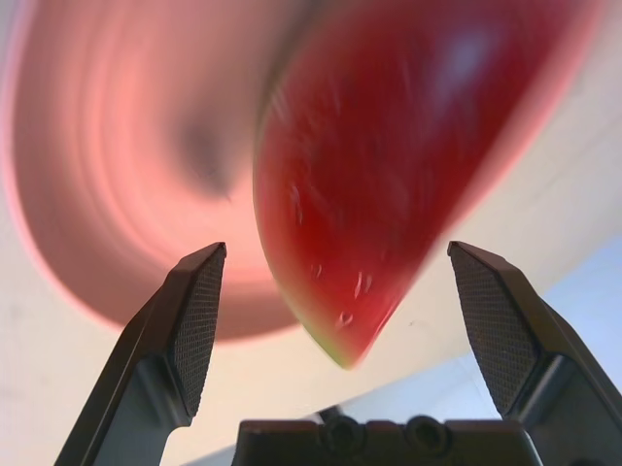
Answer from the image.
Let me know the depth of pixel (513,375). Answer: 83mm
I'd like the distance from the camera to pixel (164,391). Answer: 79mm
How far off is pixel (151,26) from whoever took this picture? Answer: 94mm
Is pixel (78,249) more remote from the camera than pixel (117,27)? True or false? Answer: true
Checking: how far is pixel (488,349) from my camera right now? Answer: 96mm
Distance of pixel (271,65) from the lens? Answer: 115mm
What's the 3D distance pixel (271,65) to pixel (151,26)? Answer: 35mm
